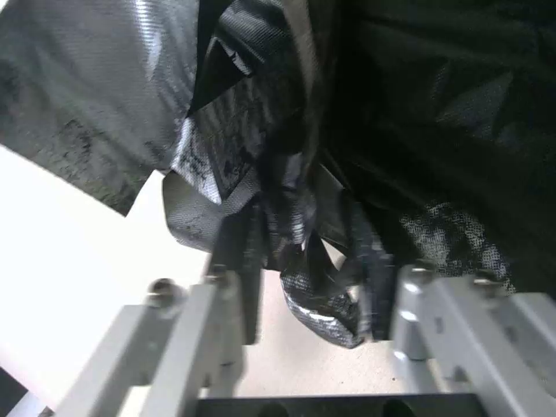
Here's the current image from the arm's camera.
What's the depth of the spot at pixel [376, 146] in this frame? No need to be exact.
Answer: 16 cm
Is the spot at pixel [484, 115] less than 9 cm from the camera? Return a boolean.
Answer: false
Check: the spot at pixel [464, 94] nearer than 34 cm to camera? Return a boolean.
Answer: true
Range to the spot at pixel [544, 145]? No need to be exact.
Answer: 13 cm
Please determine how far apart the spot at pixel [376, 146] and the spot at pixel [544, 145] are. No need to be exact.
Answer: 8 cm
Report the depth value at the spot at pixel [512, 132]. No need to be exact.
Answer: 14 cm
